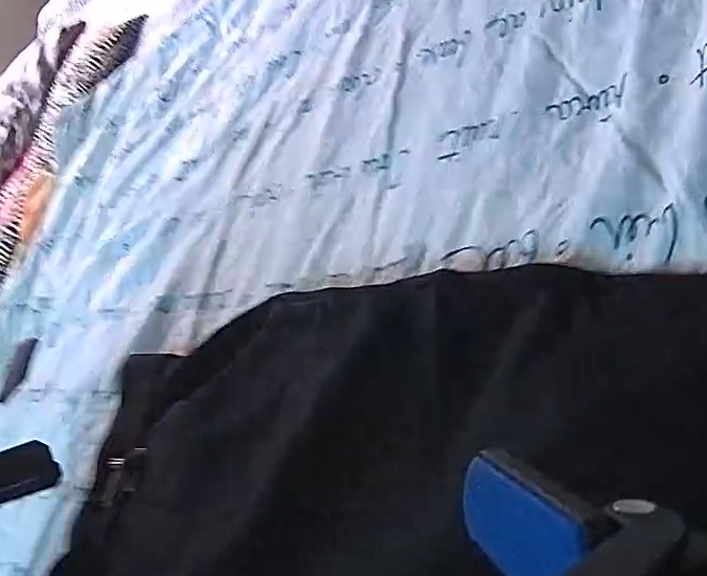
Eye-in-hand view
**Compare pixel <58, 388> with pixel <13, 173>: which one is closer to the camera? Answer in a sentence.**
The nearer one is pixel <58, 388>.

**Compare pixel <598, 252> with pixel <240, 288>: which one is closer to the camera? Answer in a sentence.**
The nearer one is pixel <598, 252>.

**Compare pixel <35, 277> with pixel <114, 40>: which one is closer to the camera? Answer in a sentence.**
The nearer one is pixel <35, 277>.

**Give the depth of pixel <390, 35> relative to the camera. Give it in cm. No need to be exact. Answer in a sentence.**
The depth is 45 cm.

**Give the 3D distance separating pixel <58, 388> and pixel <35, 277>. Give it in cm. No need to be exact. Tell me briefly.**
Estimated: 25 cm.

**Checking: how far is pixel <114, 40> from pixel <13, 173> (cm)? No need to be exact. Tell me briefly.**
Approximately 28 cm.

